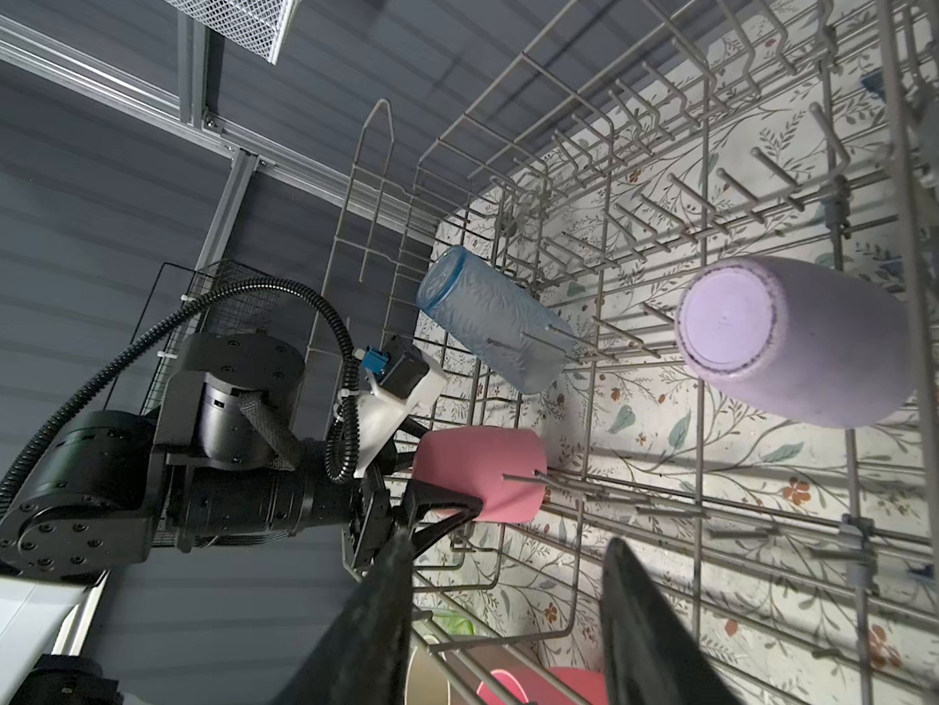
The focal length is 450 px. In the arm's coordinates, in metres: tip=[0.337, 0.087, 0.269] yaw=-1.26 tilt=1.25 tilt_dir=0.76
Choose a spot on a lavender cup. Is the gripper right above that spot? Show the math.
Lavender cup: at (797, 343)
Spot straight below the gripper: (918, 596)
Error right in the image ≈ 0.029 m (measured in the arm's xy plane; from this camera angle, the point appears left of the landing spot)
Error up in the image ≈ 0.075 m
Image right, in the arm's axes = (cos(yaw), sin(yaw)) = (cos(-1.26), sin(-1.26)) = (0.306, -0.952)
Image up, in the arm's axes = (-sin(yaw), cos(yaw)) = (0.952, 0.306)
Move = error right × image right + error up × image up = 0.029 × (0.306, -0.952) + 0.075 × (0.952, 0.306) = (0.080, -0.005) m
Goal = tip + move = (0.337, 0.087) + (0.080, -0.005) = (0.417, 0.082) m
Length of the move = √(0.080² + (-0.005)²) = 0.080 m
Lined up (within 0.02 m)? 0.080 ≥ 0.02, so no
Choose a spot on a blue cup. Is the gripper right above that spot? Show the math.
Blue cup: at (491, 320)
Spot straight below the gripper: (918, 596)
Error right in the image ≈ -0.196 m
Error up in the image ≈ 0.194 m
Image right, in the arm's axes = (cos(yaw), sin(yaw)) = (cos(-1.26), sin(-1.26)) = (0.306, -0.952)
Image up, in the arm's axes = (-sin(yaw), cos(yaw)) = (0.952, 0.306)
Move = error right × image right + error up × image up = -0.196 × (0.306, -0.952) + 0.194 × (0.952, 0.306) = (0.125, 0.246) m
Goal = tip + move = (0.337, 0.087) + (0.125, 0.246) = (0.462, 0.333) m
Length of the move = √(0.125² + 0.246²) = 0.276 m
Lined up (within 0.02 m)? 0.276 ≥ 0.02, so no
